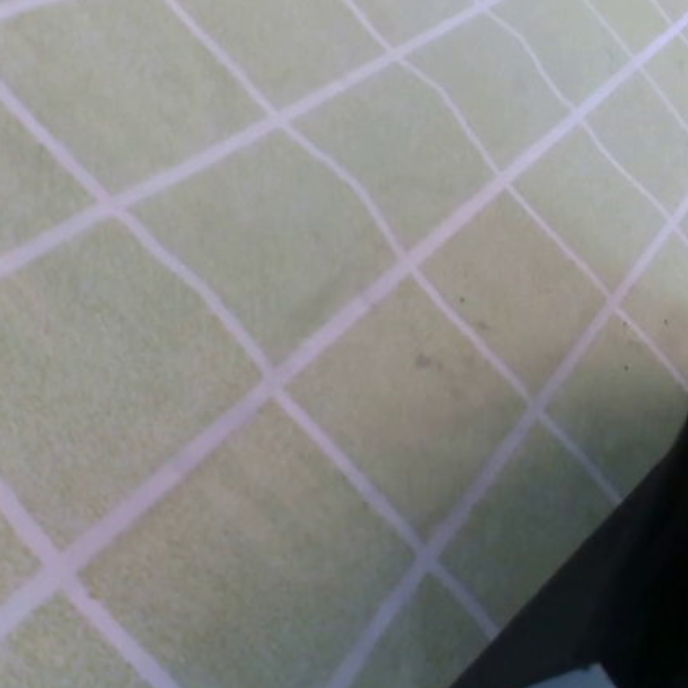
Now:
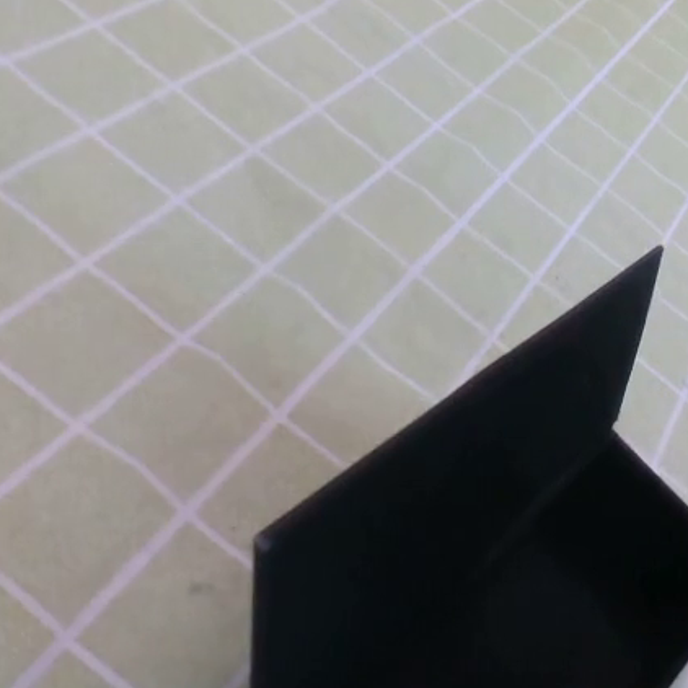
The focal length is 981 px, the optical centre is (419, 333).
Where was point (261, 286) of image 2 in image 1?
[482, 23]
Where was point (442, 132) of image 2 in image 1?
out of view
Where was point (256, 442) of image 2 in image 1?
[483, 204]
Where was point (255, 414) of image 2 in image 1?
[481, 171]
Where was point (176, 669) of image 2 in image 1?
[405, 457]
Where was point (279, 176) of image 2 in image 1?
out of view
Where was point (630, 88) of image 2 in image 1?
out of view
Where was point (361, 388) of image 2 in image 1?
[590, 178]
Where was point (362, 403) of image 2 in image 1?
[592, 196]
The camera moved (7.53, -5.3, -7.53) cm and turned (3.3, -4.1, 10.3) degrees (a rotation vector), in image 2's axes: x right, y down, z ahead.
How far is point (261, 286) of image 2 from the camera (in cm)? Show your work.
In image 1: (482, 23)
Lens distortion: small
With the camera's turn undone = (482, 23) rotated by (-3.3, 4.1, -10.3) degrees = (500, 70)
Disparity in x = 500 - 261 = 239 px
Pixels from centre = 500 - 419 = 81 px
Depth = (focal length * move right - pixels from centre * move ahead) / disparity = (981 * 7.53 - 81 * (-7.53)) / 239 = (7386.93 - (-609.93)) / 239 = 7996.86 / 239 = 33.5 cm
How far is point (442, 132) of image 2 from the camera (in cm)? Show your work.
In image 1: out of view, so can't triangulate
Depth by eye: about 44.0 cm
